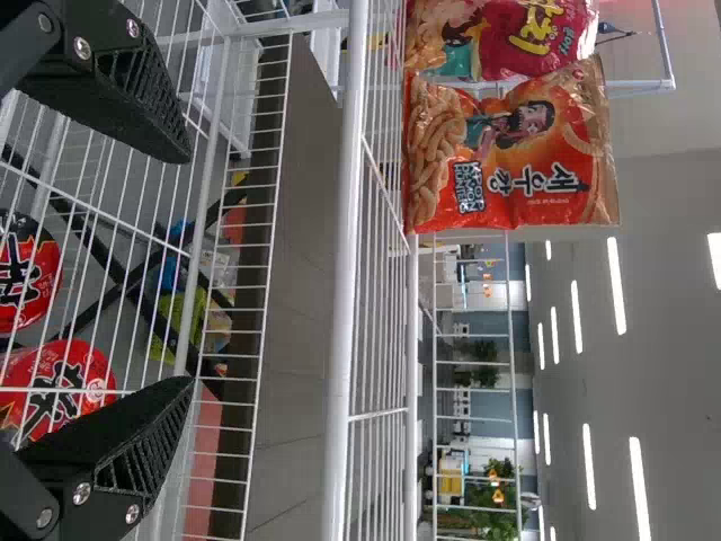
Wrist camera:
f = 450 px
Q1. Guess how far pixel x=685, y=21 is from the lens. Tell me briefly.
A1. Roughly 1.52 m.

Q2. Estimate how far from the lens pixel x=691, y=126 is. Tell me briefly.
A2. 1.41 m from the camera.

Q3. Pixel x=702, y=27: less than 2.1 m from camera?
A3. yes

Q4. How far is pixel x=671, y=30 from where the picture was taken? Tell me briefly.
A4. I'd say 1.53 m.

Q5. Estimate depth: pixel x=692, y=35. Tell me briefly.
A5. Looks like 1.50 m.

